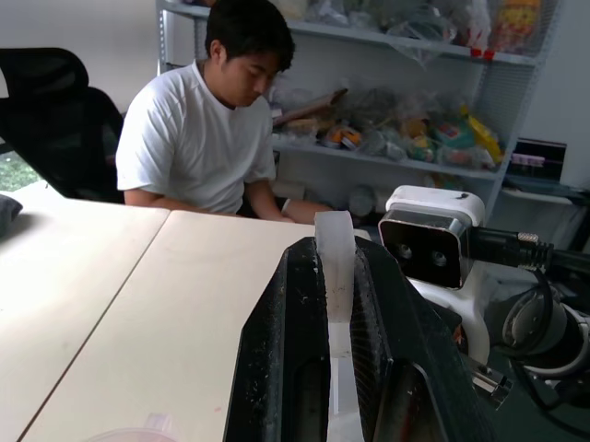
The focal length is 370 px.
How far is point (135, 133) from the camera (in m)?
0.867
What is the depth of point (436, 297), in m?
0.192
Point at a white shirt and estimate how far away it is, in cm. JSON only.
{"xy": [189, 149], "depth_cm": 94.7}
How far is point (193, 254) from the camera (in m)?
0.563
